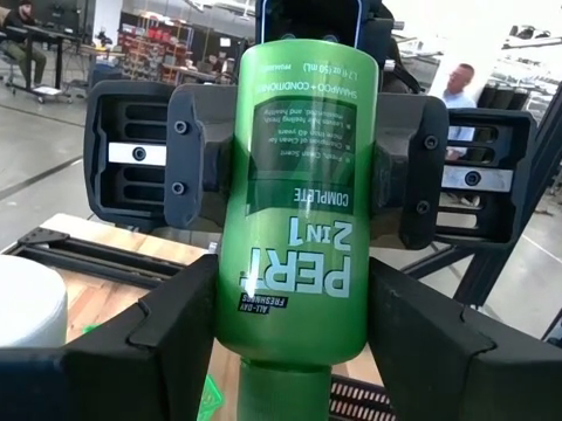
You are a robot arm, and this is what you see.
Query: whats closer to the camera pixel (38, 173) or the green shampoo bottle at pixel (303, 176)
Result: green shampoo bottle at pixel (303, 176)
Query: How far away does pixel (1, 221) sit from the point where this was shot (centimetres)?
Result: 232.7
Query: How far back from the lens is pixel (532, 309) (centimetres)?
Result: 307.6
Query: Quick check: how far is the green shampoo bottle at pixel (303, 176) from pixel (38, 173) (centimetres)?
Result: 382.4
